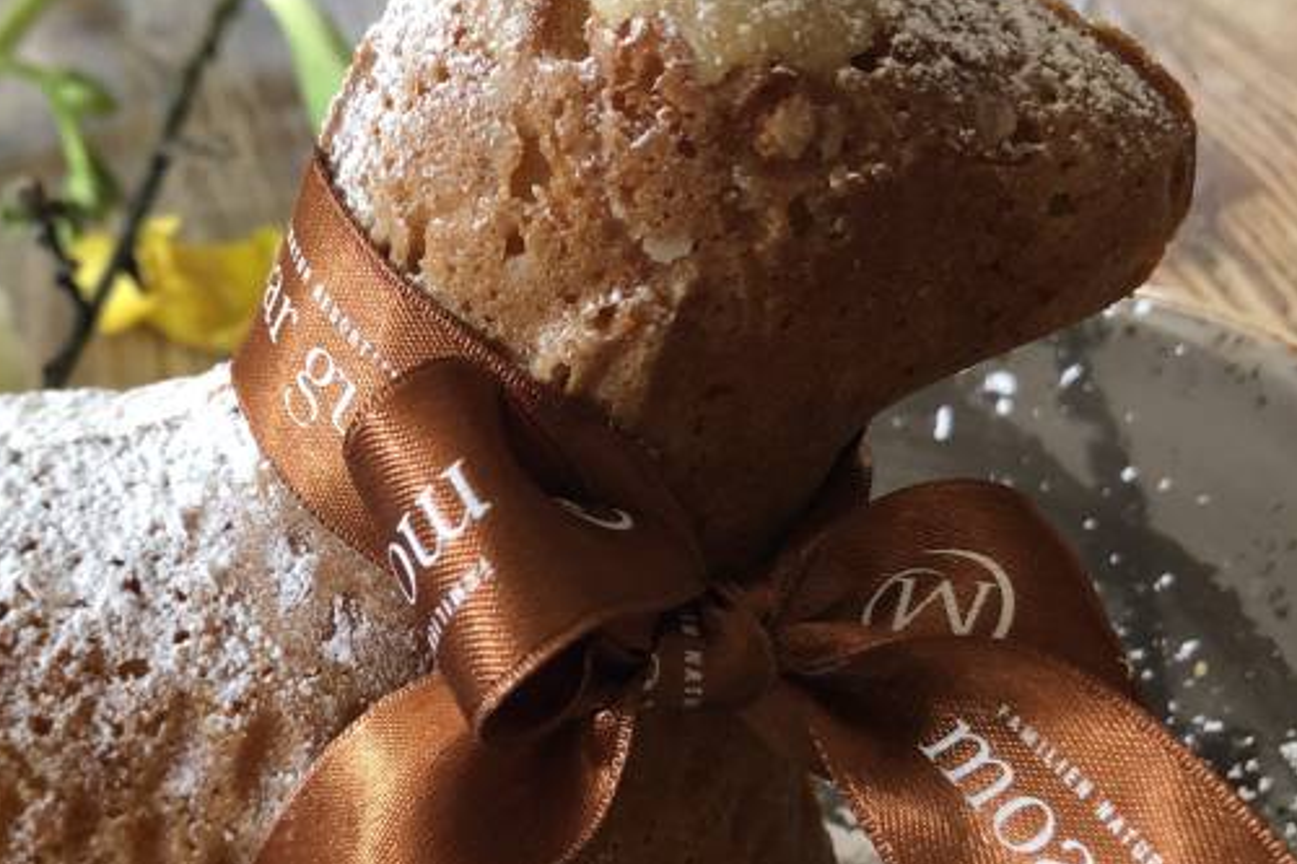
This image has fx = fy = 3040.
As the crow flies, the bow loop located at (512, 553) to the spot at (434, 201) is 3.6 cm.
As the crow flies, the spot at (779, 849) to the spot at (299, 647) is 5.3 cm.
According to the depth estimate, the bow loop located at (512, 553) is 26.4 cm from the camera.
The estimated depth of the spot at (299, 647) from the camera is 28.9 cm.
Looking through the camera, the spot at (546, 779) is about 28.1 cm away.
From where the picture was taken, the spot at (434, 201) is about 27.9 cm away.
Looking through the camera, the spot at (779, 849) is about 30.3 cm away.
